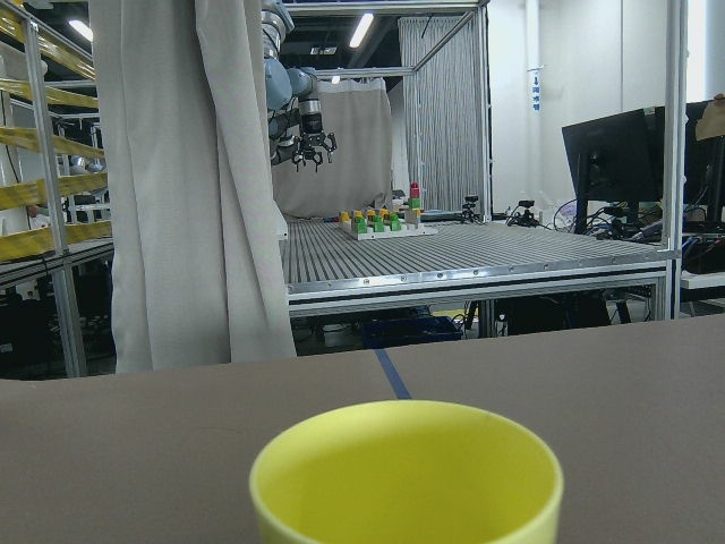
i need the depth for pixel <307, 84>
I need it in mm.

1666 mm.

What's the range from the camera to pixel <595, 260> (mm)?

1107 mm.

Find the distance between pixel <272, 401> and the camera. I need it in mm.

447 mm.

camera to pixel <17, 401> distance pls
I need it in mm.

491 mm.

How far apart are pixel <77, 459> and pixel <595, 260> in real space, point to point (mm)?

1019 mm.

